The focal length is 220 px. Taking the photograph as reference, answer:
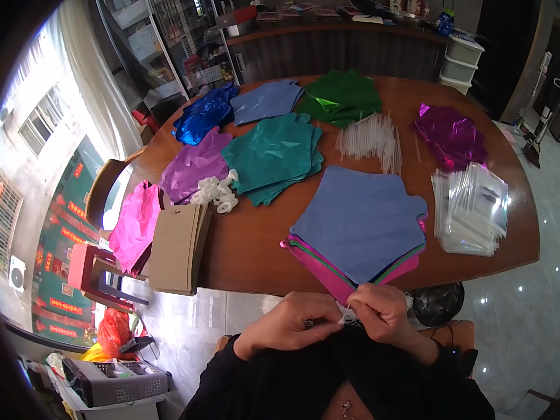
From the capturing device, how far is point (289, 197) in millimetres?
445

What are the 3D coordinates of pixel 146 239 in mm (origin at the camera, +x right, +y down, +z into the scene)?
(-343, 70, 464)

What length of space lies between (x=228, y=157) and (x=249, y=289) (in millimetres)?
325

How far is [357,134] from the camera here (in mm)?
479

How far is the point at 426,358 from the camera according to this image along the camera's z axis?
8.92 inches

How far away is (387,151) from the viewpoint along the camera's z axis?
43.8cm

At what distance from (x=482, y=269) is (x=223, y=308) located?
4.016ft

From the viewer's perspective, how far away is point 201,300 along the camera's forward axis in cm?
116.9

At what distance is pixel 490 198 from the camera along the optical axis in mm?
325

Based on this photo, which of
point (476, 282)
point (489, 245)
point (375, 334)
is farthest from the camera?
point (476, 282)

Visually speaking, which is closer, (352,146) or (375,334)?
(375,334)

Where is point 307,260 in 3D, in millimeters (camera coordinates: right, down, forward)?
(46, 87, 363)

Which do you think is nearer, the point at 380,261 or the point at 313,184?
the point at 380,261

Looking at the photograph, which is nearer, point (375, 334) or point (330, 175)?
point (375, 334)

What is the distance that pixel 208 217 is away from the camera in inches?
18.00

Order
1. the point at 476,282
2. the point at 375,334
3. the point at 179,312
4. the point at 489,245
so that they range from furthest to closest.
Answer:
the point at 179,312
the point at 476,282
the point at 489,245
the point at 375,334

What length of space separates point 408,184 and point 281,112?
39.7cm

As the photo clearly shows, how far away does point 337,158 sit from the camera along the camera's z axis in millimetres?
463

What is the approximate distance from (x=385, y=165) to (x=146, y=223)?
605 mm

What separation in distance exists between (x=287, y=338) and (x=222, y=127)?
580 millimetres

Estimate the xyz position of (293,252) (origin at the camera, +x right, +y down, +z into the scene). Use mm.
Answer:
(23, 75, 379)

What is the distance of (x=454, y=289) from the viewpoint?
2.167 feet

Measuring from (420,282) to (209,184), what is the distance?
46.4 cm
